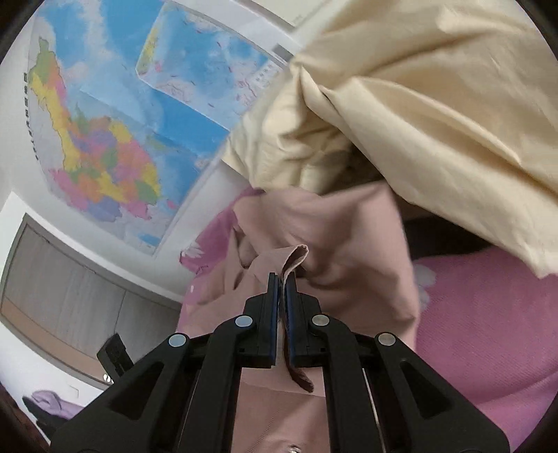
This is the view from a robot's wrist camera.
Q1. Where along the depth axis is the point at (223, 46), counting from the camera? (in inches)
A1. 6.4 in

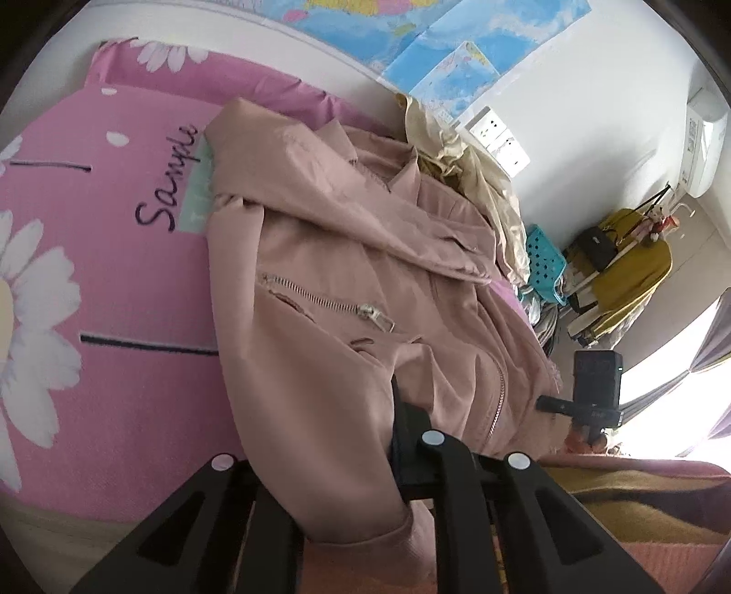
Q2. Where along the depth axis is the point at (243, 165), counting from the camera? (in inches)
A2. 7.5 in

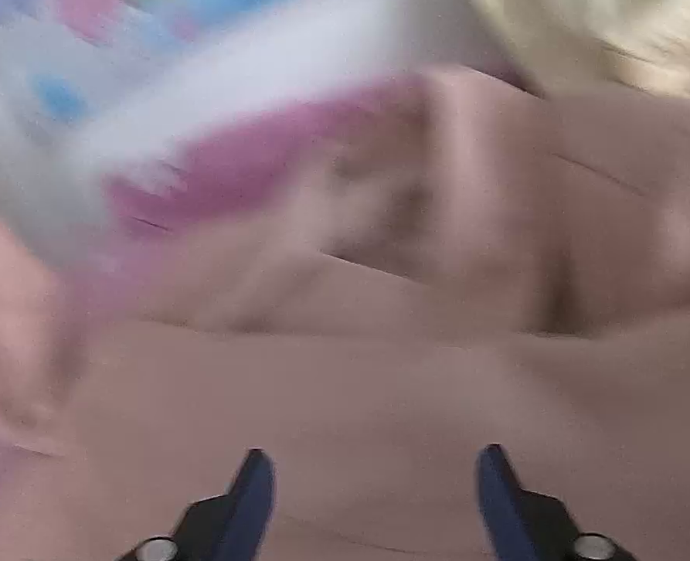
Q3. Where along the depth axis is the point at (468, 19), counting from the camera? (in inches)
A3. 9.1 in

